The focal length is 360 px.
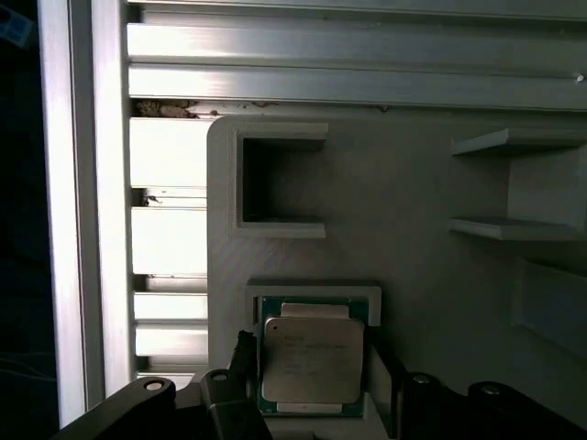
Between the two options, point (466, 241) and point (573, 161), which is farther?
point (466, 241)

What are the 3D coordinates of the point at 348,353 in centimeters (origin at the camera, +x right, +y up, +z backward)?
(2.4, -5.3, -15.3)

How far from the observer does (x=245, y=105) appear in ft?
0.531

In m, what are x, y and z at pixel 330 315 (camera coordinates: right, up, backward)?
(0.016, -0.037, -0.153)

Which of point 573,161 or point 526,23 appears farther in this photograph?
point 526,23

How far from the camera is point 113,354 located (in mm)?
170

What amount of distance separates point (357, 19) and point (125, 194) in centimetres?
12.9

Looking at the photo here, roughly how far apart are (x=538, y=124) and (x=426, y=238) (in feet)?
0.248

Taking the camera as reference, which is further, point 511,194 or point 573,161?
point 511,194

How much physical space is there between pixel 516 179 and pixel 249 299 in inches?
4.97

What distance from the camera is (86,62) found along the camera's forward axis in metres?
0.157

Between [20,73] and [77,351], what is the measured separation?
42.36 inches

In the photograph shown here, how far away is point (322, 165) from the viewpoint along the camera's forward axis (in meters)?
0.158

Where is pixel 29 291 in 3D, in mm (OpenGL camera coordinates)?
(-730, -182, -1002)

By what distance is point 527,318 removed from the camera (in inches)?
6.34

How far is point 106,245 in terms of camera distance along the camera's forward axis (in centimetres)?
16.5

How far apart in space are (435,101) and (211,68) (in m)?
0.101

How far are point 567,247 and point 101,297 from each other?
0.217m

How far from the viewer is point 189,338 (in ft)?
0.560

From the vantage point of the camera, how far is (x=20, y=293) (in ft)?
3.289

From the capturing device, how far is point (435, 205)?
16.1 centimetres
